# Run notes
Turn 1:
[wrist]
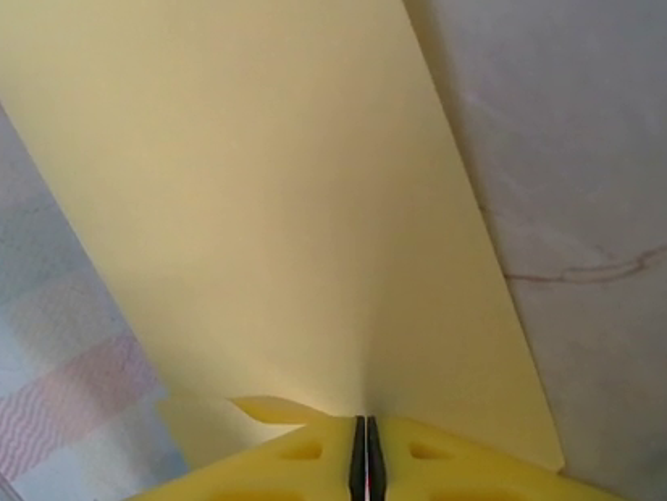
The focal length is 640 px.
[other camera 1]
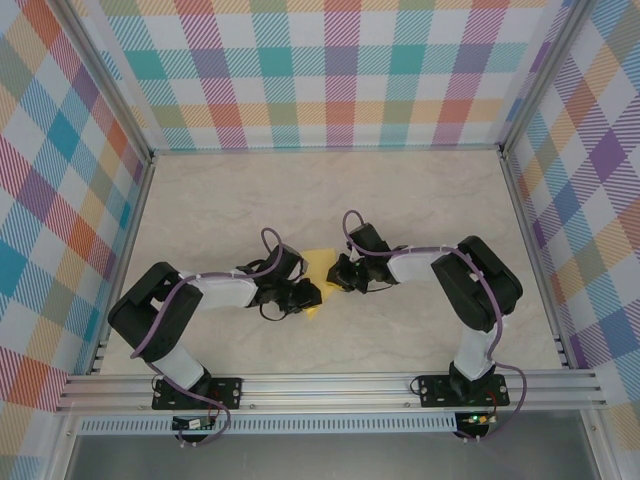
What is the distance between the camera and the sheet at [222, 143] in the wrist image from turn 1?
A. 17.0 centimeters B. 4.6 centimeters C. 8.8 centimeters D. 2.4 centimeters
C. 8.8 centimeters
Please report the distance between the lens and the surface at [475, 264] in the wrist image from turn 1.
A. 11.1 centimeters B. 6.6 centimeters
B. 6.6 centimeters
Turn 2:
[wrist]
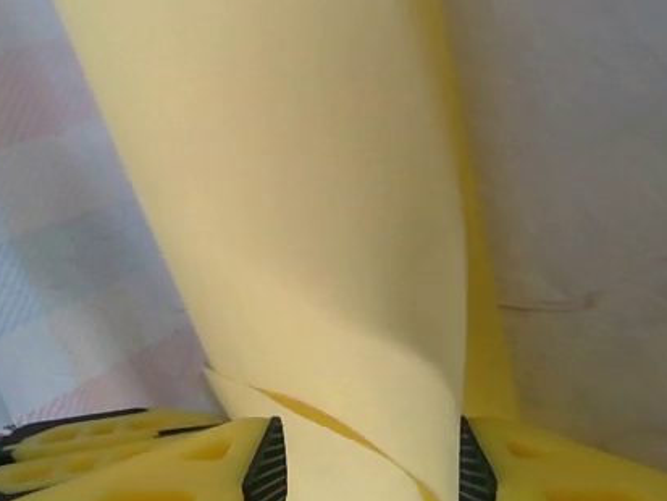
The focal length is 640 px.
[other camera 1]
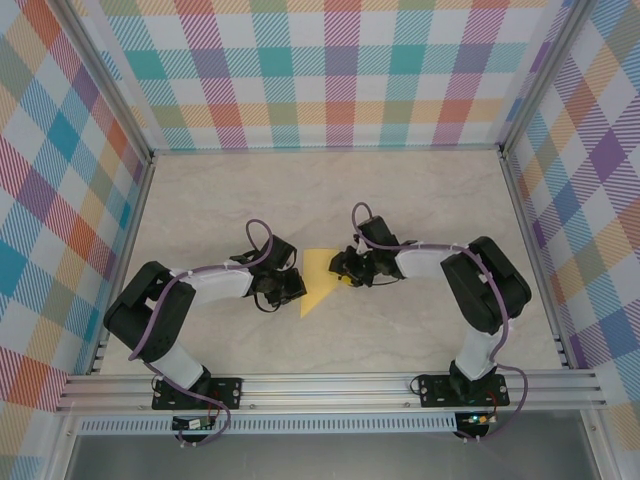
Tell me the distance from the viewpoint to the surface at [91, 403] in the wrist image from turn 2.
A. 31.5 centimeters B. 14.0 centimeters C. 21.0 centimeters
A. 31.5 centimeters
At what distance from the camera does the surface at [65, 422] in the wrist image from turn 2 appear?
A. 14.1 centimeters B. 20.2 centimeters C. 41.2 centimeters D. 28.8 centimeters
B. 20.2 centimeters
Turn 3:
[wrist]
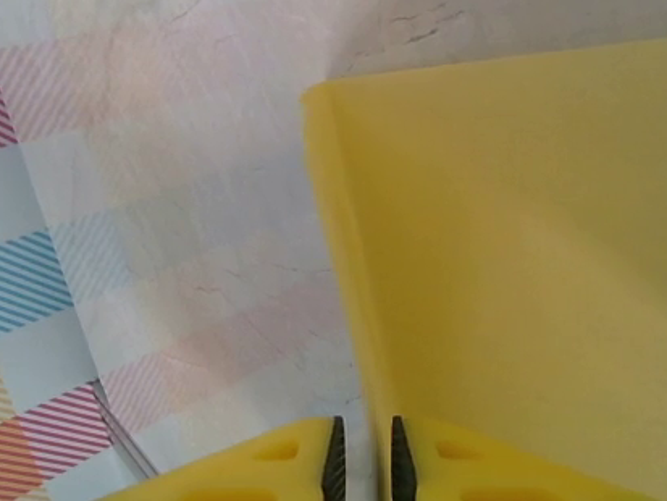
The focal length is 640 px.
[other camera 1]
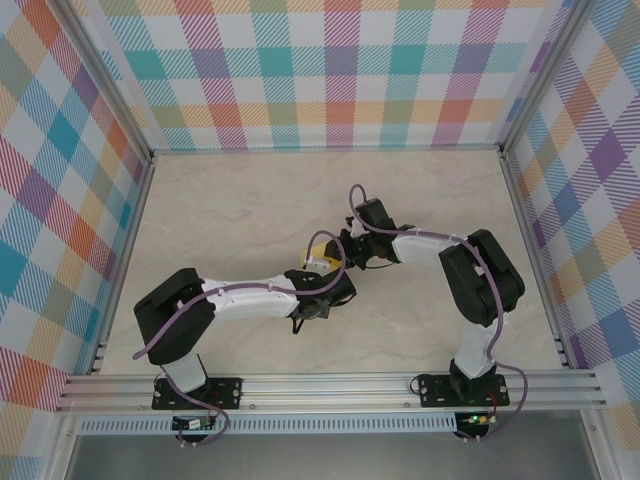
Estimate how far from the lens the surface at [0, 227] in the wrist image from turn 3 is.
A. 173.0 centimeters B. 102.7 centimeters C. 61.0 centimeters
C. 61.0 centimeters
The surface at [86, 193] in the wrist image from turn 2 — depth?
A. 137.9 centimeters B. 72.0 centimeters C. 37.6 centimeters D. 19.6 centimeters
D. 19.6 centimeters
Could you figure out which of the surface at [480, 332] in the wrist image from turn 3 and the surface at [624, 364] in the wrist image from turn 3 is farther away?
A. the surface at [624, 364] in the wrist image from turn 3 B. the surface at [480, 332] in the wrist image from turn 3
B. the surface at [480, 332] in the wrist image from turn 3
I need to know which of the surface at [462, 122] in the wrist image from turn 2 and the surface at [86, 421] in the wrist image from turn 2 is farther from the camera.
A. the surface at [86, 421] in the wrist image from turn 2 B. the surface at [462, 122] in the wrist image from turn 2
A. the surface at [86, 421] in the wrist image from turn 2
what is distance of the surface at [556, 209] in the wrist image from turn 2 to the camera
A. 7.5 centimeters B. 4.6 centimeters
A. 7.5 centimeters
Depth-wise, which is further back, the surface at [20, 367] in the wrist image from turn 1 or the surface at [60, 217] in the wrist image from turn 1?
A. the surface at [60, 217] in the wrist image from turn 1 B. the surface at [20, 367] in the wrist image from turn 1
B. the surface at [20, 367] in the wrist image from turn 1
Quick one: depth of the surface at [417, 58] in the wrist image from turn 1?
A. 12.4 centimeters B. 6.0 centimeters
B. 6.0 centimeters
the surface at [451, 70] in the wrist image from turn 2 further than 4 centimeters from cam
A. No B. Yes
B. Yes
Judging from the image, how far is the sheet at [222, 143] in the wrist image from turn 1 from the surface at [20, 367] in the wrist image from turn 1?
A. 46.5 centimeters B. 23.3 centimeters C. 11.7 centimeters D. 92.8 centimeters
B. 23.3 centimeters
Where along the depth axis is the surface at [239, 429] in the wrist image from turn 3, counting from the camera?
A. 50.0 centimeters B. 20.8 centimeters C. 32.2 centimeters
C. 32.2 centimeters
